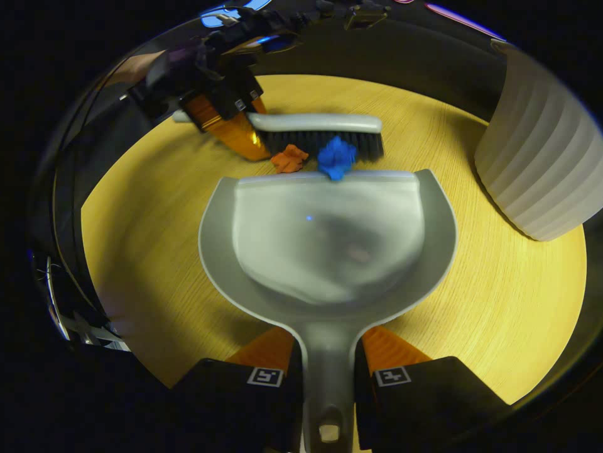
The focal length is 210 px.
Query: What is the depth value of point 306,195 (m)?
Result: 0.185
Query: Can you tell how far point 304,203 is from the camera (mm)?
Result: 183
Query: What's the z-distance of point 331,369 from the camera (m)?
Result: 0.077
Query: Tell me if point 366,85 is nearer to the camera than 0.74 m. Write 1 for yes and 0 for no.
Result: 1
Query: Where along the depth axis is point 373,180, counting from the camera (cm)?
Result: 17.7
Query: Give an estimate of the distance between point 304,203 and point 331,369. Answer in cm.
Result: 15.0
